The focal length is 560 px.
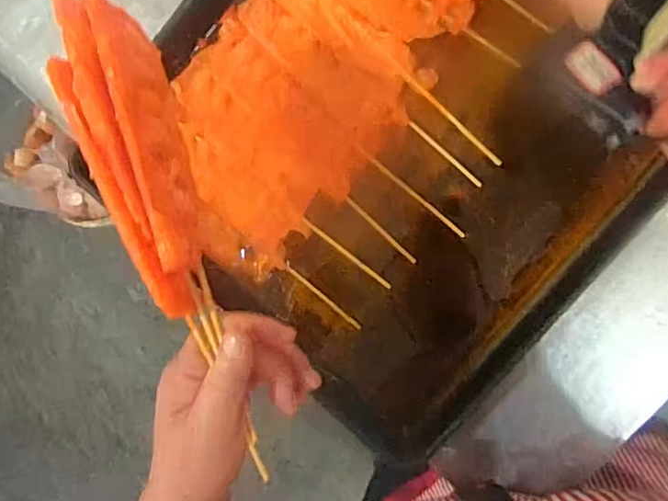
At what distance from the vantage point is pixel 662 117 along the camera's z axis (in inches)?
11.94

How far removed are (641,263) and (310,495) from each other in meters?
1.045

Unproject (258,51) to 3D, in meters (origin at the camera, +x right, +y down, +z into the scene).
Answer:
(-0.066, -0.177, 0.488)

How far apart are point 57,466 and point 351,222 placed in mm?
1231

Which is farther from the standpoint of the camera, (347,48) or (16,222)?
(16,222)

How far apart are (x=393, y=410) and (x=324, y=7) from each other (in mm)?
357

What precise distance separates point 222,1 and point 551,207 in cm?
34.0

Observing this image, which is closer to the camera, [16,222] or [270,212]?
[270,212]

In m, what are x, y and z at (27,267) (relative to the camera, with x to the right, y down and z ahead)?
(-0.721, 0.039, 1.326)

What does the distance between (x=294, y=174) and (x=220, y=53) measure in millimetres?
128

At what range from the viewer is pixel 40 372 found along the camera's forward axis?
137.8cm

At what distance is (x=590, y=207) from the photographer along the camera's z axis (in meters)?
0.479

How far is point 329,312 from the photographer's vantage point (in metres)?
0.514

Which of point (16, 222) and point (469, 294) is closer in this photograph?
point (469, 294)

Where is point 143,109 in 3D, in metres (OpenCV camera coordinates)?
(-0.110, -0.081, 0.320)

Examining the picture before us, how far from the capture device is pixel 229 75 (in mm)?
495

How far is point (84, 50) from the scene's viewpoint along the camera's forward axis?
29.6cm

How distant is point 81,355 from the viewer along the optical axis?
1.371 meters

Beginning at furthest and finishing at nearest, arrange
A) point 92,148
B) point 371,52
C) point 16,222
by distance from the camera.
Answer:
1. point 16,222
2. point 371,52
3. point 92,148

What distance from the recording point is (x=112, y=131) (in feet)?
0.966

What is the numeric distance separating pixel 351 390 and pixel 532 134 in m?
0.273

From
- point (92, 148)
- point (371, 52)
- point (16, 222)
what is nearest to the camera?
point (92, 148)

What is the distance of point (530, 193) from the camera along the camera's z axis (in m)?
0.485
